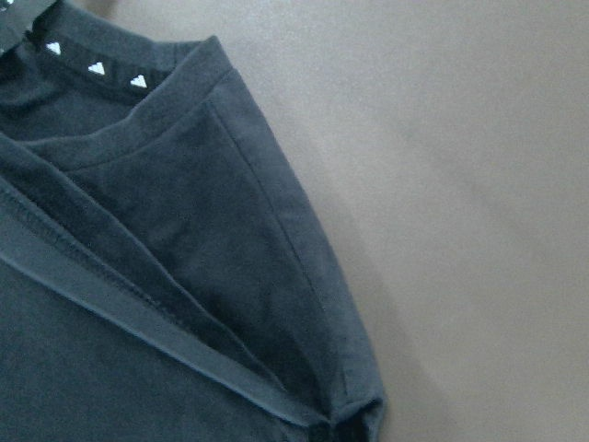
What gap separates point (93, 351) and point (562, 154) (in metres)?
0.193

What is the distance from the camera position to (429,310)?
160mm

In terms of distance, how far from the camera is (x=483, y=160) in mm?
162

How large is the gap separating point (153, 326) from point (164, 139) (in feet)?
0.242

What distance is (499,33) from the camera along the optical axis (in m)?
0.165

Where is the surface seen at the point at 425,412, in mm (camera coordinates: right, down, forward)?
(48, 71, 157)

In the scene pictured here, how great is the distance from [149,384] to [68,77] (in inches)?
5.20

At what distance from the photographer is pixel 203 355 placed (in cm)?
16.0

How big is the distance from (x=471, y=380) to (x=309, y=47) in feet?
0.472

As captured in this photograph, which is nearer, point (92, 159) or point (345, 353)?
point (345, 353)

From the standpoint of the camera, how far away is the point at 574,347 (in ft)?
0.498

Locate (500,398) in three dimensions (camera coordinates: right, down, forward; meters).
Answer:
(0.074, 0.065, 0.154)

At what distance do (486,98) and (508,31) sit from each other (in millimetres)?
28

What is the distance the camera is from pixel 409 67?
0.553 feet

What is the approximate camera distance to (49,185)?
0.572 ft

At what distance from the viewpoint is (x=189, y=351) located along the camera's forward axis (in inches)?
6.30

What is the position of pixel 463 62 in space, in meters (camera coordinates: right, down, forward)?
(0.065, -0.061, 0.166)

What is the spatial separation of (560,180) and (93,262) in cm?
18.2

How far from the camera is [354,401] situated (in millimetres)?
151
